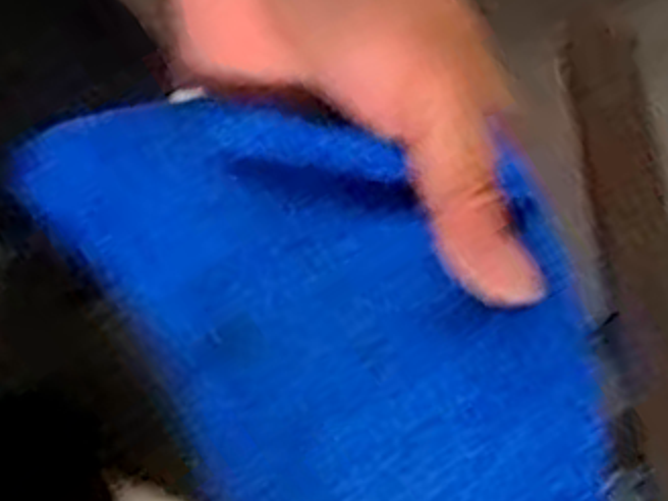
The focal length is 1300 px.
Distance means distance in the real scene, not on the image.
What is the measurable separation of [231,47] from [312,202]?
0.04 m

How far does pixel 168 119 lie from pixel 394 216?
0.215 ft

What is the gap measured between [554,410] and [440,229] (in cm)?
5.2

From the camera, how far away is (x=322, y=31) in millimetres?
321

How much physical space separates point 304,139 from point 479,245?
0.05m

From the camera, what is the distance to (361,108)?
12.64 inches

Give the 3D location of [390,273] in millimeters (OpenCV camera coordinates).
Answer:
(14, 6, 325)

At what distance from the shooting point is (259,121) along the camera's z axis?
333 mm

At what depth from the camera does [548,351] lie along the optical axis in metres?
0.31

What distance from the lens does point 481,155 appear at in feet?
1.04

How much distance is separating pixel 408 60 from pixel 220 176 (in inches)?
2.35

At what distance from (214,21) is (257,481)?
0.405ft

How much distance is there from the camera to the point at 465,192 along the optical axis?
1.030 ft

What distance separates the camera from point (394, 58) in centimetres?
31.4

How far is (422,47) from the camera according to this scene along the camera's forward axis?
31.4 centimetres

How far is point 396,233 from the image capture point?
0.32m

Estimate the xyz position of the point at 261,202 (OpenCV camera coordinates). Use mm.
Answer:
(-18, -12, 337)

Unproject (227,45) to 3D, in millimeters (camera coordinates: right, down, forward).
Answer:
(-27, -51, 335)
